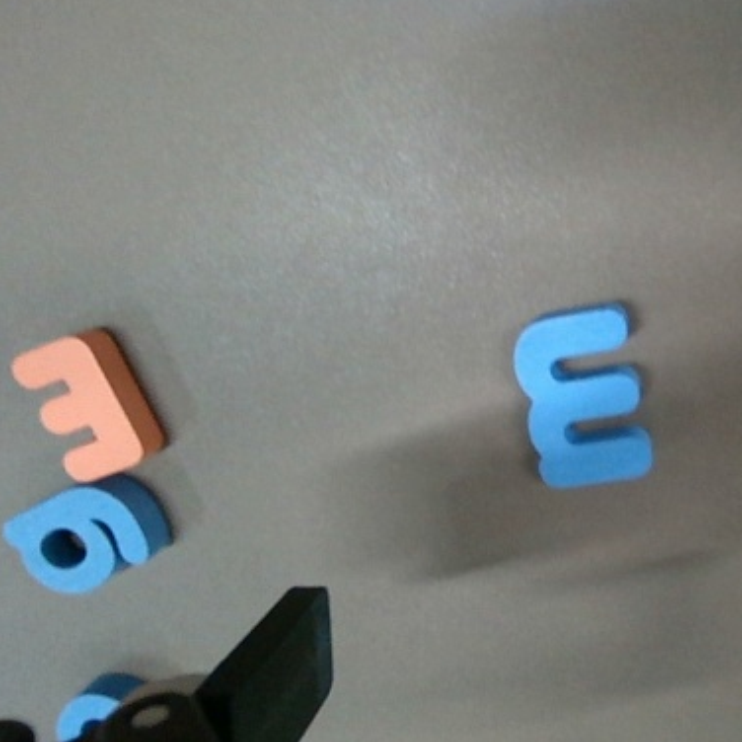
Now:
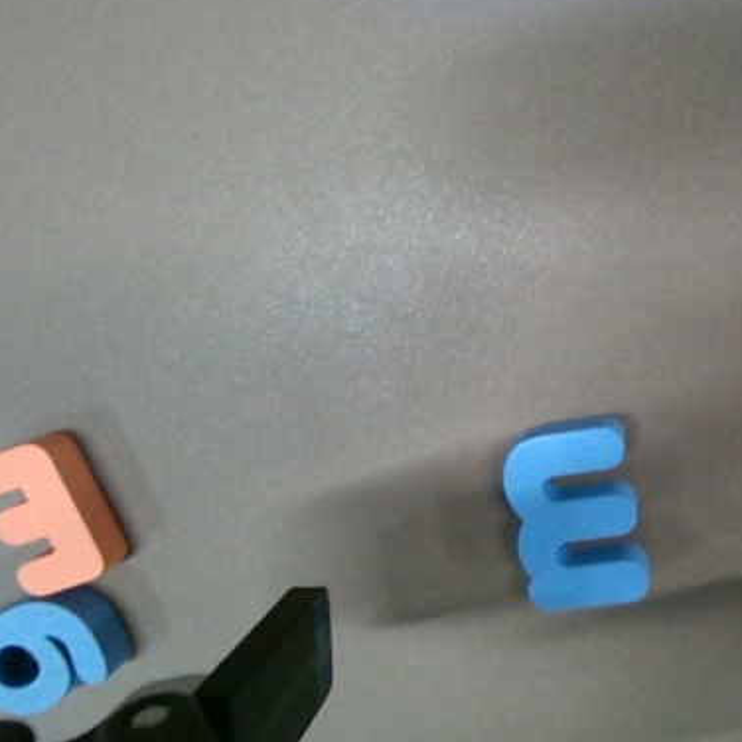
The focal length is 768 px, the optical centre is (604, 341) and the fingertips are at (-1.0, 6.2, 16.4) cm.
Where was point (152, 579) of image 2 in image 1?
[187, 468]
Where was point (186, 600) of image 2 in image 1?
[219, 490]
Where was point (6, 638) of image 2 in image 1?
[55, 522]
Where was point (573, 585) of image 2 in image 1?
[581, 462]
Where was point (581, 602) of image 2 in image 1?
[589, 478]
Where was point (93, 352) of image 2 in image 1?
[126, 254]
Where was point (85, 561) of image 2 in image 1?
[126, 449]
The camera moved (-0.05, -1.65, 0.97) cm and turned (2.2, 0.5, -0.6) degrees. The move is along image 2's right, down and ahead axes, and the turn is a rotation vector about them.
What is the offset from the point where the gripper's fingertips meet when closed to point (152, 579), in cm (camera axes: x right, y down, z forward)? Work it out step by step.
Match in image 1: (187, 468)
Lens distortion: small
Corrected for the turn = (187, 468) rotated by (-2.2, -0.5, 0.6) degrees = (174, 495)
Parallax in y = 495 − 579 = -84 px
Pixels from centre = 495 − 341 = 154 px
Depth = (focal length × move down − pixels from centre × move ahead) / parallax = (768 × (-1.65) − 154 × 0.97) / (-84) = (-1267.2 − 149.38) / (-84) = -1416.58 / (-84) = 16.9 cm
Right of the camera ≈ -10.1 cm
Down from the camera ≈ 5.3 cm
Offset = (right, down, depth) − fingertips = (-10.1, 5.3, 16.9) − (-1.0, 6.2, 16.4) = (-9.1, -0.9, 0.5) cm
Between the fingers? no
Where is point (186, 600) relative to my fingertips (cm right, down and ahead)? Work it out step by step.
Match in image 1: (219, 490)
Lens distortion: small
Corrected for the turn = (219, 490) rotated by (-2.2, -0.5, 0.6) degrees = (206, 517)
Parallax in y = 517 − 600 = -83 px
Pixels from centre = 517 − 341 = 176 px
Depth = (focal length × move down − pixels from centre × move ahead) / parallax = (768 × (-1.65) − 176 × 0.97) / (-83) = (-1267.2 − 170.72) / (-83) = -1437.92 / (-83) = 17.3 cm
Right of the camera = (x − centre x) × depth / focal length = (186 − 604) × 17.3 / 768 = -9.4 cm
Down from the camera = (y − centre y) × depth / focal length = (600 − 341) × 17.3 / 768 = 5.8 cm
Offset = (right, down, depth) − fingertips = (-9.4, 5.8, 17.3) − (-1.0, 6.2, 16.4) = (-8.4, -0.4, 0.9) cm
Between the fingers? no
